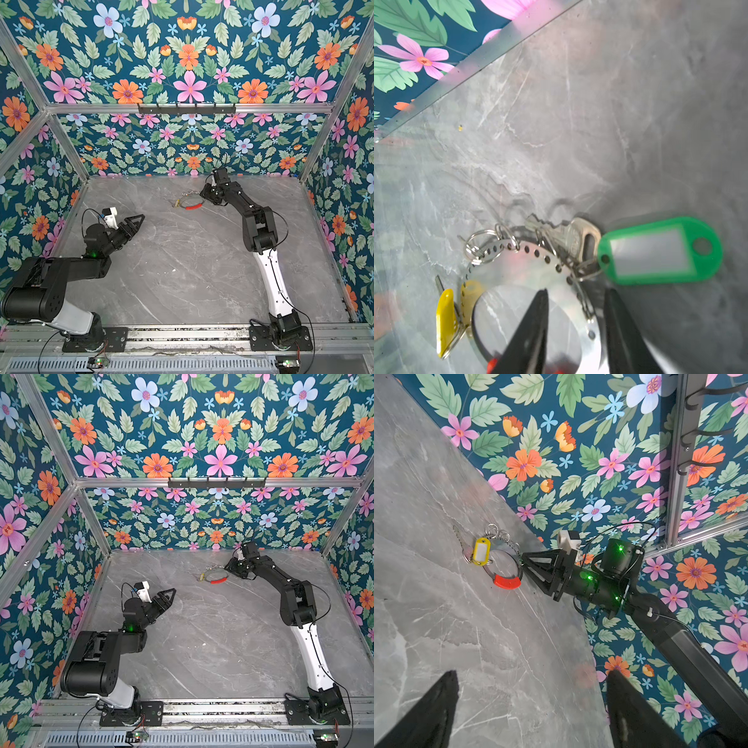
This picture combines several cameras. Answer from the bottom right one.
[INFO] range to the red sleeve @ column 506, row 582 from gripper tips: 28 cm
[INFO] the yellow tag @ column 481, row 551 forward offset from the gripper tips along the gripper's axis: 23 cm
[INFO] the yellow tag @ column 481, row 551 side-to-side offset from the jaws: left: 8 cm
